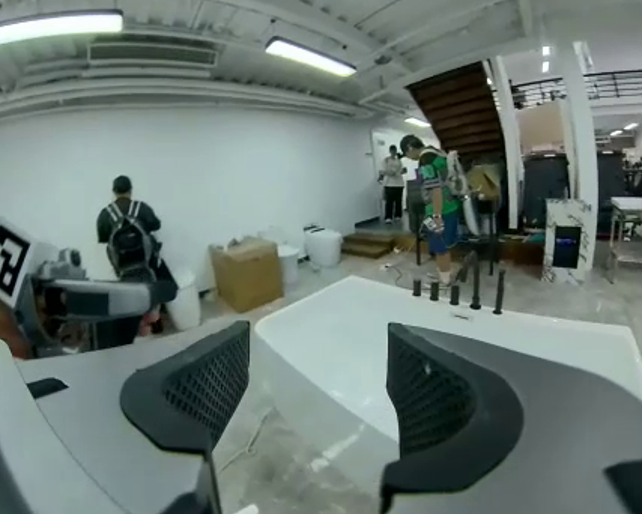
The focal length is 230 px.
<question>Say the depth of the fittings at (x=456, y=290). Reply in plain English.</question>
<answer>Maybe 1.00 m.</answer>
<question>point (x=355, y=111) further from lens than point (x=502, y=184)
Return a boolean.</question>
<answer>true</answer>
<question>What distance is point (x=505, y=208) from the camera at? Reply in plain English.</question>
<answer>I'd estimate 2.70 m.</answer>
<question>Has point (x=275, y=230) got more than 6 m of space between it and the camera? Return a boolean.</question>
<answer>false</answer>
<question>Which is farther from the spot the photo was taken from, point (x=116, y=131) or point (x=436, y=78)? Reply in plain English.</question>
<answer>Point (x=436, y=78), I'd say.</answer>
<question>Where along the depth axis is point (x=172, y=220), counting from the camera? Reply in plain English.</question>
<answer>2.43 m from the camera.</answer>
